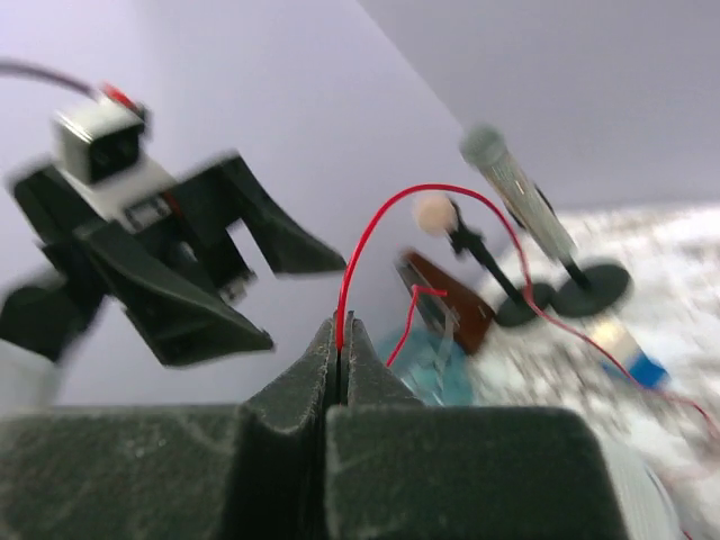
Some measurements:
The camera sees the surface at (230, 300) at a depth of 33.4 centimeters.
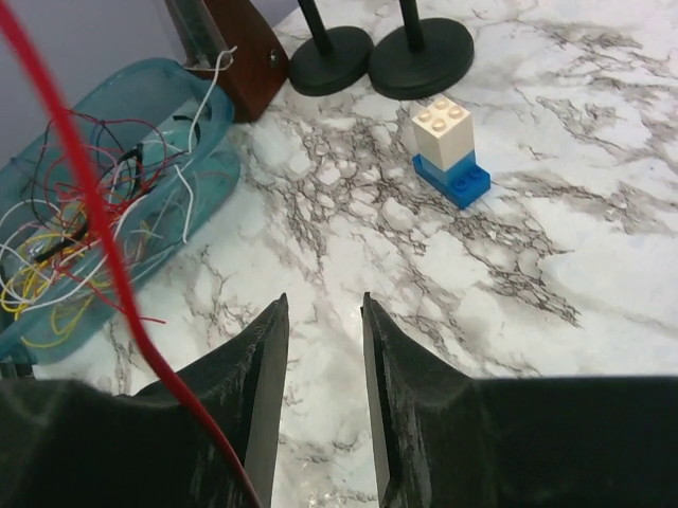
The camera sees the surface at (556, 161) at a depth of 34.5 centimeters.
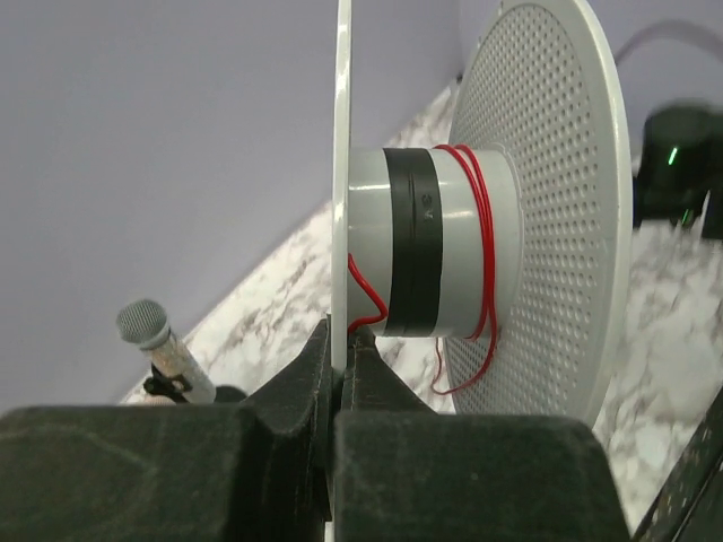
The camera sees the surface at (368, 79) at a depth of 83.6 centimeters.
